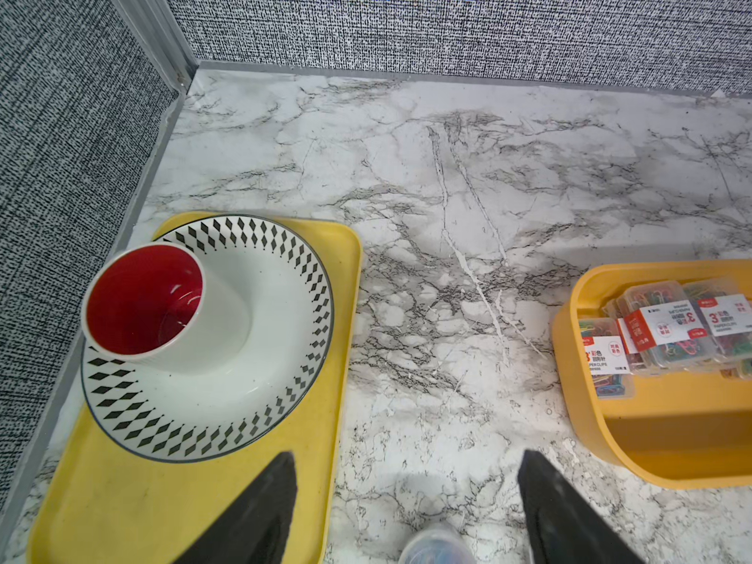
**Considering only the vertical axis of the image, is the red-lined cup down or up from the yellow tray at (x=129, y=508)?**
up

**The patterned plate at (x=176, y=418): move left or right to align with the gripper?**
right

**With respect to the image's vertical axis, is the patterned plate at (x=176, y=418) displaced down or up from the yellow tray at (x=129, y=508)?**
up

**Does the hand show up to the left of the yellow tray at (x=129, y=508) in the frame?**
No

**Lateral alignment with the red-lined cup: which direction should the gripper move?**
left

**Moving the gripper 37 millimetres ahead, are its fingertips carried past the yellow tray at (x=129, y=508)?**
No

